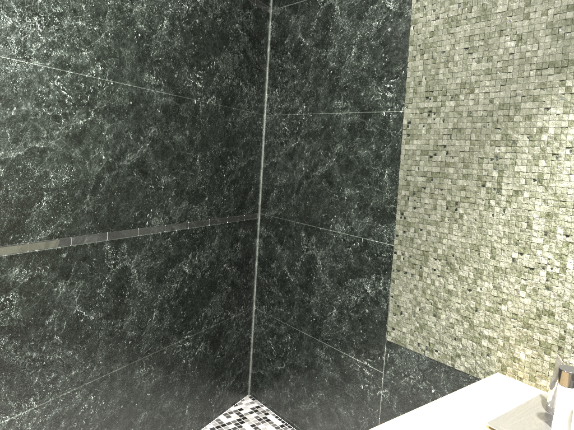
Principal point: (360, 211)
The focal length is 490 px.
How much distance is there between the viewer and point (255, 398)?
2831 millimetres

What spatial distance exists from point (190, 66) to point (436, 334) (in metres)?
1.52

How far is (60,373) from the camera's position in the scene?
1.68 m

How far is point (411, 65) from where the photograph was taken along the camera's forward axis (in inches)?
76.4

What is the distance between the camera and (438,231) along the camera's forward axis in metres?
1.85

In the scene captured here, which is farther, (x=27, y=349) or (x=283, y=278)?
(x=283, y=278)

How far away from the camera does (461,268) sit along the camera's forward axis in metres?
1.78

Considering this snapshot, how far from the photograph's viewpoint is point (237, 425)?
2.54m

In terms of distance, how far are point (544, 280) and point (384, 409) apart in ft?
3.09

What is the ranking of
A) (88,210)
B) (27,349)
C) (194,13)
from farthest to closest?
(194,13) → (88,210) → (27,349)

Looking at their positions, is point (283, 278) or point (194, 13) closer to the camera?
point (194, 13)

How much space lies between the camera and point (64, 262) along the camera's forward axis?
1.65 m

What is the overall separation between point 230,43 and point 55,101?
99 cm

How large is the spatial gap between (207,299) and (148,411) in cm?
55

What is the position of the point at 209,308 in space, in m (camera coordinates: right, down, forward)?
(-0.75, 0.49, 2.44)

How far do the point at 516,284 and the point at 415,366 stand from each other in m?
0.58

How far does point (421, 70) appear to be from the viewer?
190cm

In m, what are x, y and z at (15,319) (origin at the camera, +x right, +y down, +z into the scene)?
(-1.06, 0.34, 1.51)

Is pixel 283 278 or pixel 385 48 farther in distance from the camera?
pixel 283 278

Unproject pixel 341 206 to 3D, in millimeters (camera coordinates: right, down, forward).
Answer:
(-90, -23, 2264)

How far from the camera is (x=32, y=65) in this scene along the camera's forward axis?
1.48 meters

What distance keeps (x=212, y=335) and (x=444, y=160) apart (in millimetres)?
1491

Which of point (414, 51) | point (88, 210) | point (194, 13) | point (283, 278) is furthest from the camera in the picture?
point (283, 278)
